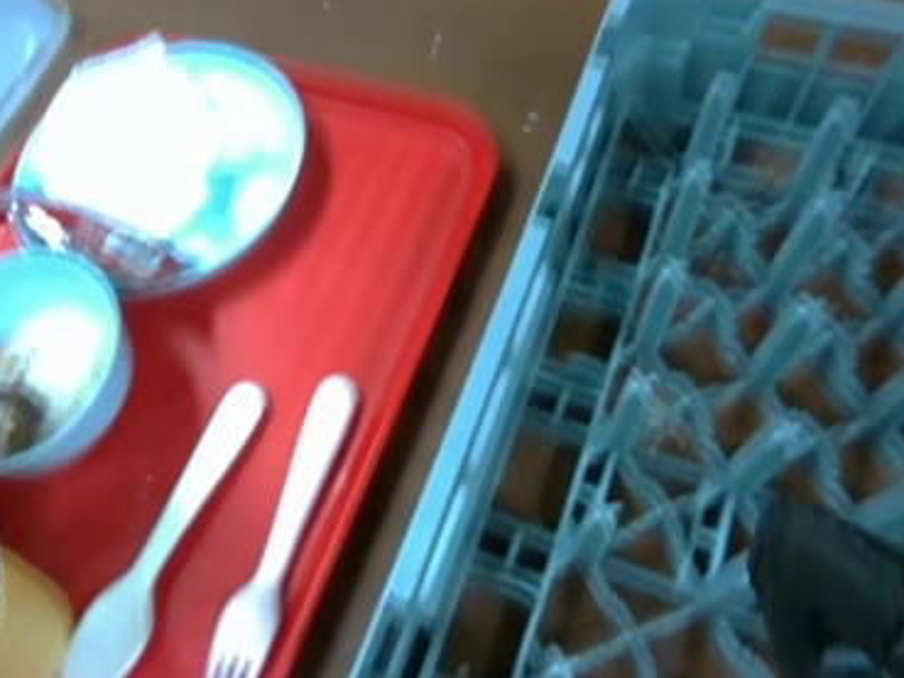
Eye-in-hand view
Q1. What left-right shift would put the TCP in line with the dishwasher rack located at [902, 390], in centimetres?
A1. right by 22.3 cm

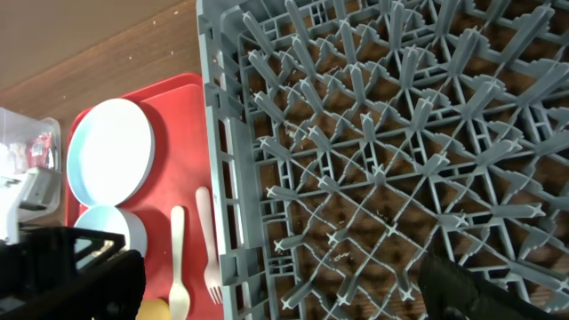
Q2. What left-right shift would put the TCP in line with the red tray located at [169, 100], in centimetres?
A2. left by 18.5 cm

